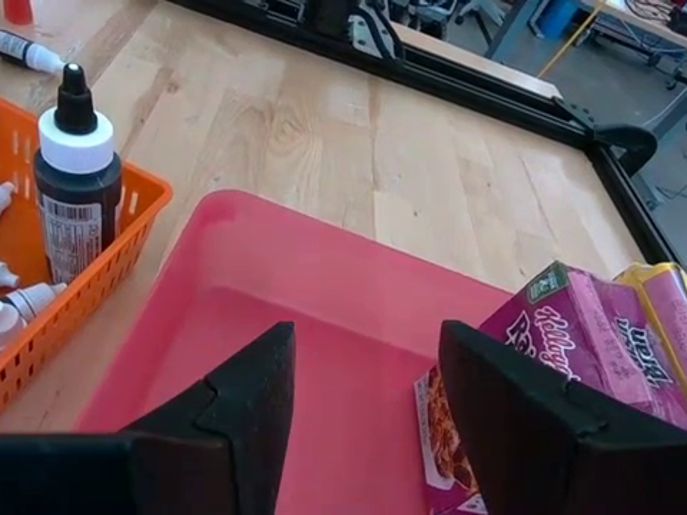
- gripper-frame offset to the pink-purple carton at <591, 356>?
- right by 0.086 m, down by 0.035 m, forward by 0.047 m
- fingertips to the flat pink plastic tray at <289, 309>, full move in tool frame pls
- left by 0.031 m, down by 0.073 m, forward by 0.158 m
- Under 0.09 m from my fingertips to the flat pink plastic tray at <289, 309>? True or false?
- false
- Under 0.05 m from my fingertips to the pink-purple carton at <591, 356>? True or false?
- false
